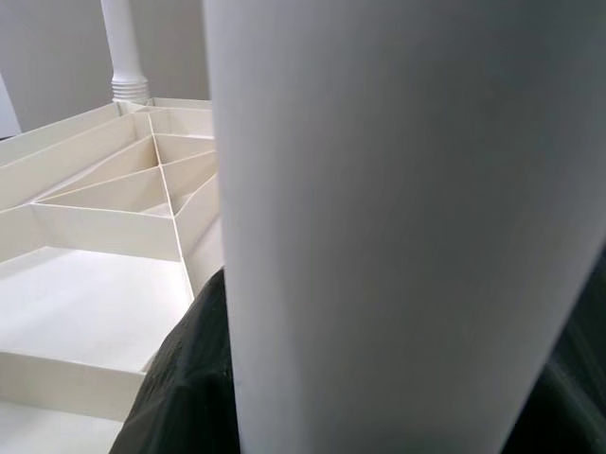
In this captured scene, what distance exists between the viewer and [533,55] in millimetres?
40

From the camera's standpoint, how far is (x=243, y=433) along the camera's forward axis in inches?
2.44

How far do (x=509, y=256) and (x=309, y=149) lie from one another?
0.030m

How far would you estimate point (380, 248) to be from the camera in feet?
0.163

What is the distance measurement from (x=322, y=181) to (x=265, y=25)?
19 millimetres

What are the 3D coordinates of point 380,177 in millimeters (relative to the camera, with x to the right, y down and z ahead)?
(9, -5, 46)

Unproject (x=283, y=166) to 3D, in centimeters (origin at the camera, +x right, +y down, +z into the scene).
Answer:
(-0.3, -0.7, 4.9)

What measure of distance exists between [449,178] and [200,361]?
0.151 feet

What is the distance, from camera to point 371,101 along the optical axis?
43 mm

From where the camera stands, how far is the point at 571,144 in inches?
1.75

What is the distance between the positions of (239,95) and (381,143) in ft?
0.064

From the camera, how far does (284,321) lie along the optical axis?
57 mm

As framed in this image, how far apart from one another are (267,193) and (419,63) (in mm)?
24

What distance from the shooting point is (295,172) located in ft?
0.160

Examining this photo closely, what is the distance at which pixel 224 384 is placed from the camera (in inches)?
2.35

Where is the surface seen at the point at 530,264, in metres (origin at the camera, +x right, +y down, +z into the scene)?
(0.031, 0.006, 0.051)

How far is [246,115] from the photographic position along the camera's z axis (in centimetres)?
5.0

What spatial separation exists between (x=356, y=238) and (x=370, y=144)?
0.040ft
